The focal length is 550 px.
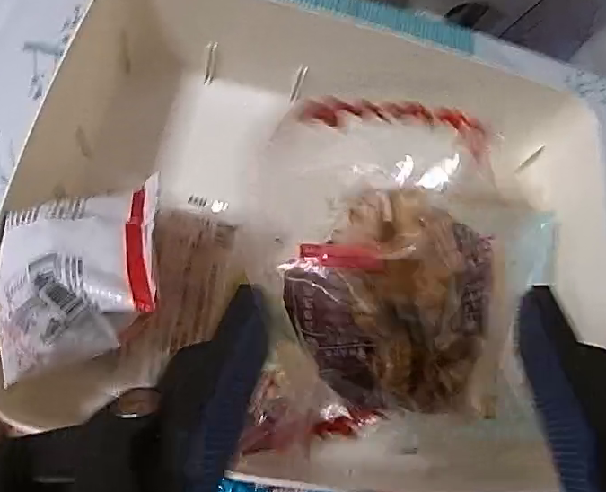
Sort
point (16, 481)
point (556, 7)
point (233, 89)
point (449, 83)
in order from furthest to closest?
point (556, 7), point (233, 89), point (449, 83), point (16, 481)

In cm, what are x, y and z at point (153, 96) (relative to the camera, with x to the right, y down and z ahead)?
(-10.2, -9.5, 34.9)

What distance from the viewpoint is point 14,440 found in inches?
3.21

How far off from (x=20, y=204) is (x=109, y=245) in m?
0.06

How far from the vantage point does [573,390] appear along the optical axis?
7.8 cm

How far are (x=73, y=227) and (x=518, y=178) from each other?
0.31 m

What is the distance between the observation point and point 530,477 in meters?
0.28

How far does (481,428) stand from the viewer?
0.29 metres

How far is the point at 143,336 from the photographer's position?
261 mm

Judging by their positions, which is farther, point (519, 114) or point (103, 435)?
point (519, 114)

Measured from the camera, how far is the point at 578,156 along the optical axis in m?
0.32

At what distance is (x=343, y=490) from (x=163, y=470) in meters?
0.16

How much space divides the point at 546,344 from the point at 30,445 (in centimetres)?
9.1

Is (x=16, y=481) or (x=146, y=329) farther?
(x=146, y=329)

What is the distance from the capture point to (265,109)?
0.36 metres

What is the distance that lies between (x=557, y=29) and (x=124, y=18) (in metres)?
0.49

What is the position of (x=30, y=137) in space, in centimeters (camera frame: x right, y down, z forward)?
(-12.9, -4.5, 23.4)

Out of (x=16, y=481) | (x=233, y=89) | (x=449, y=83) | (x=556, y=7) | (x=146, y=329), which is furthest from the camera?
(x=556, y=7)

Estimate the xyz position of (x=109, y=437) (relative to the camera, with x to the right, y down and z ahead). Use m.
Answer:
(-0.029, 0.029, 0.077)

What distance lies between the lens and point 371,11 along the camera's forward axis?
42.0 centimetres

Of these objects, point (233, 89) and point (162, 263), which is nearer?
point (162, 263)

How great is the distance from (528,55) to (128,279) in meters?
0.40

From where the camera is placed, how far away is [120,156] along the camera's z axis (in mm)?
332
